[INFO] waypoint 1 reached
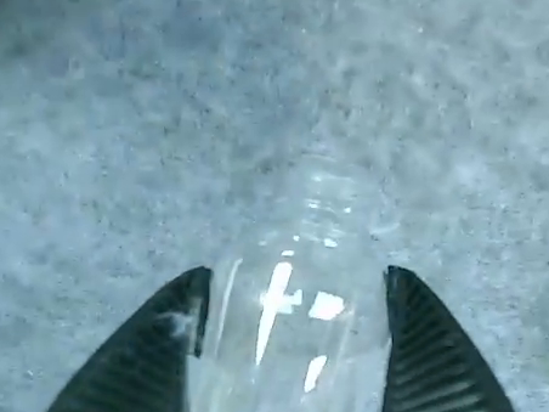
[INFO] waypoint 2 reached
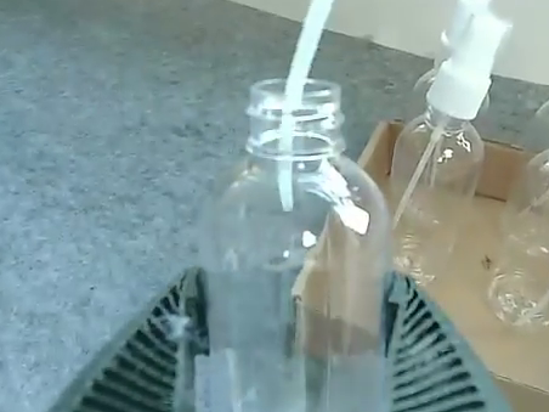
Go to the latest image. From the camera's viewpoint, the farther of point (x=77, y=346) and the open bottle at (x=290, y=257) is point (x=77, y=346).
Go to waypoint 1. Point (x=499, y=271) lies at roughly 0.166 meters from the camera.
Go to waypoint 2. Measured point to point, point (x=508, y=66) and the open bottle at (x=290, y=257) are 0.404 meters apart.
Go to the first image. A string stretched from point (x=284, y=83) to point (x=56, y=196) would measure 0.076 meters.
